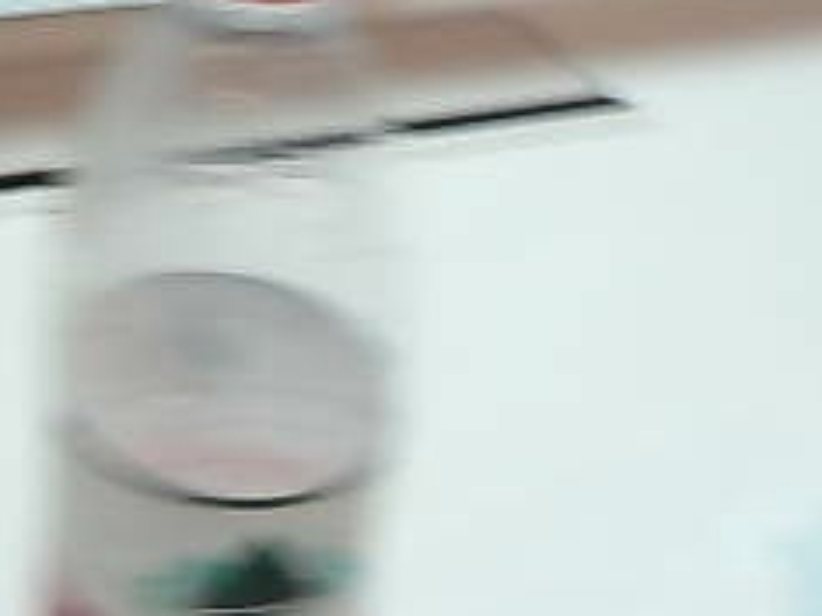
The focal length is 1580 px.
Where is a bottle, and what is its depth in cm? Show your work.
Pixel: (218, 428)
Edge pixels: (65, 375), (387, 385)
Size in pixels = √((387 - 65)² + (385 - 375)²) = 322 px
True size ≈ 5.3 cm
Depth = focal length × true size / size in pixels = 1580 × 5.3 / 322 = 26.0 cm
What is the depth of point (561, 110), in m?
0.678
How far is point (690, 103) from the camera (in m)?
0.693
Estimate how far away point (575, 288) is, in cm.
55.7
